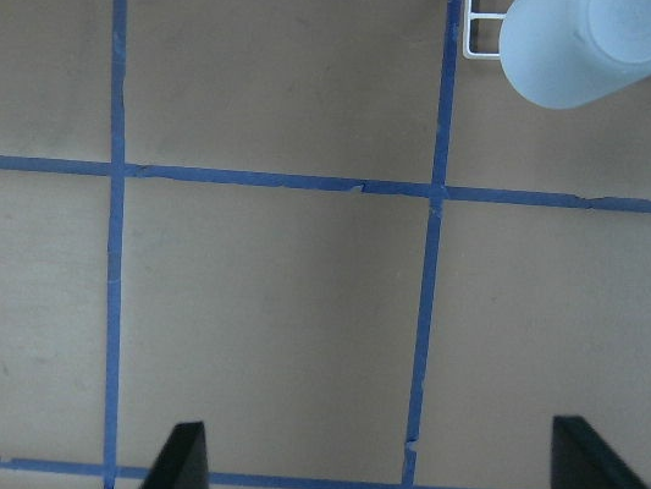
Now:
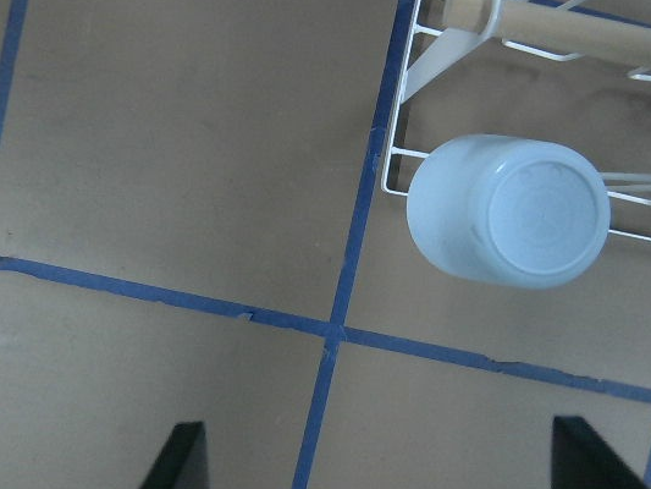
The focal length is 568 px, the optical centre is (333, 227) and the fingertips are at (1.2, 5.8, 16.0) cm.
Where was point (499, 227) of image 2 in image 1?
[599, 27]
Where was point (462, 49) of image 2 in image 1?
out of view
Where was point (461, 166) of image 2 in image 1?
out of view
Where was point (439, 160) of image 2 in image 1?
out of view
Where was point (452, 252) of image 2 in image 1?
[551, 71]
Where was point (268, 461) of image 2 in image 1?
[393, 312]
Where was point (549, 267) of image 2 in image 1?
[645, 55]
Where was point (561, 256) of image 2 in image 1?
out of view
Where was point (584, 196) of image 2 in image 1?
out of view
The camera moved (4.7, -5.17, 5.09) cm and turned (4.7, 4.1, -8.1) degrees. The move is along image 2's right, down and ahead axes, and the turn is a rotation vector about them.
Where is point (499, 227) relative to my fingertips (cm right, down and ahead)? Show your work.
Same point in image 1: (599, 27)
Lens distortion: small
Corrected for the turn = (599, 27) rotated by (-4.7, -4.1, 8.1) degrees = (567, 117)
Parallax in y = 117 - 227 = -110 px
Pixels from centre = 117 - 227 = -110 px
Depth = (focal length · move down - pixels from centre · move ahead) / parallax = (568 · (-5.17) - (-110) · 5.09) / (-110) = (-2936.56 - (-559.9)) / (-110) = -2376.66 / (-110) = 21.6 cm
Right of the camera = (x - centre x) · depth / focal length = (499 - 333) · 21.6 / 568 = 6.3 cm
Down from the camera = (y - centre y) · depth / focal length = (227 - 227) · 21.6 / 568 = 0.0 cm
From the fingertips = (right, down, depth) - fingertips = (6.3, 0.0, 21.6) - (1.2, 5.8, 16.0) = (5.1, -5.8, 5.6) cm
Would the fingertips close on that exact spot? no
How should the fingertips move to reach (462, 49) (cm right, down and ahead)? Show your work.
Same point in image 1: out of view, so can't triangulate
Depth ≈ 22.7 cm
Right of the camera = (x - centre x) · depth / focal length = (462 - 333) · 22.7 / 568 = 5.2 cm
Down from the camera = (y - centre y) · depth / focal length = (49 - 227) · 22.7 / 568 = -7.1 cm
From the fingertips = (right, down, depth) - fingertips = (5.2, -7.1, 22.7) - (1.2, 5.8, 16.0) = (4.0, -12.9, 6.7) cm
Would the fingertips close on that exact spot? no
